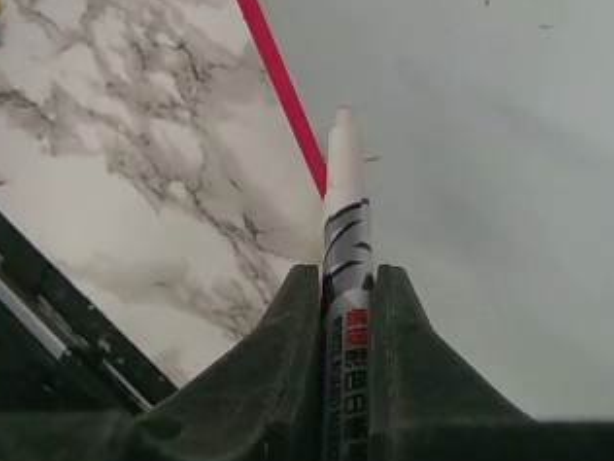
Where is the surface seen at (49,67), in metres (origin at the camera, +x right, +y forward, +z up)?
(-0.162, 0.495, 0.104)

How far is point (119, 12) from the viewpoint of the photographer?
1.546 feet

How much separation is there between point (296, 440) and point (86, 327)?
0.422 metres

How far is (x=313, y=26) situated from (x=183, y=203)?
23.9 centimetres

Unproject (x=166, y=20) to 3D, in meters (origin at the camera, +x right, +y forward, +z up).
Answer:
(-0.083, 0.456, 0.125)

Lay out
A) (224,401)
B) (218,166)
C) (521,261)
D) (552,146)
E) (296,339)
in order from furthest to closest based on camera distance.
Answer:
(218,166) > (521,261) > (552,146) > (296,339) > (224,401)

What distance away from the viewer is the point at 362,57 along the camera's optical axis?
22.8cm

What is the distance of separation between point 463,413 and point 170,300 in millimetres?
383

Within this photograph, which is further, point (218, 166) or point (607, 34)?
point (218, 166)

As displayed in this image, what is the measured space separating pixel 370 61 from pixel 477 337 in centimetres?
11.6

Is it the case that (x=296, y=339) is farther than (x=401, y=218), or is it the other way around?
(x=401, y=218)

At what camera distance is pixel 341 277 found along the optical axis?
13.5 centimetres

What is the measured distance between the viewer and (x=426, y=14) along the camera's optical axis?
214 millimetres

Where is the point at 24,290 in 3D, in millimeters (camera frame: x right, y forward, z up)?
(-181, 515, -38)

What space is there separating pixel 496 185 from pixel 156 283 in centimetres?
26.1

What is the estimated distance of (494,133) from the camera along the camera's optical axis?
233mm

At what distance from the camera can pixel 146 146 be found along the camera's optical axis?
18.13 inches

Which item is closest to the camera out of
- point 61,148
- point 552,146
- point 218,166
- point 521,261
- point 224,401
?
point 224,401

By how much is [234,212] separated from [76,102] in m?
0.134

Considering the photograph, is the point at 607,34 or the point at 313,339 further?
the point at 607,34

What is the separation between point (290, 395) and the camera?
3.63 inches

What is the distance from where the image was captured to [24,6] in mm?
506

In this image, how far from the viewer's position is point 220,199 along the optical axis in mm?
437
